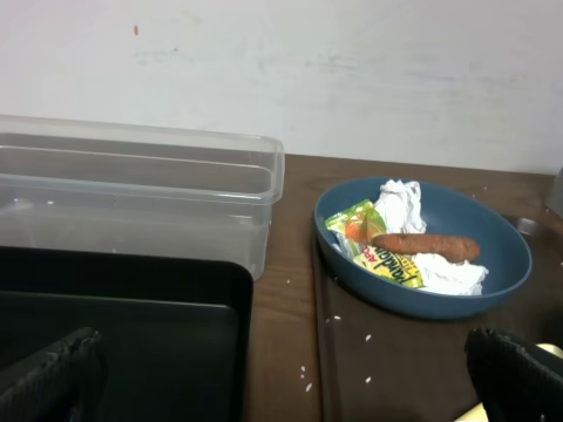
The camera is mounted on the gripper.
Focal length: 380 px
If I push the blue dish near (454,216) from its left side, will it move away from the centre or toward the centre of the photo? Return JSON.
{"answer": "away from the centre"}

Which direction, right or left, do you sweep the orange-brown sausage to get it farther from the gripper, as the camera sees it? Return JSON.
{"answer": "right"}

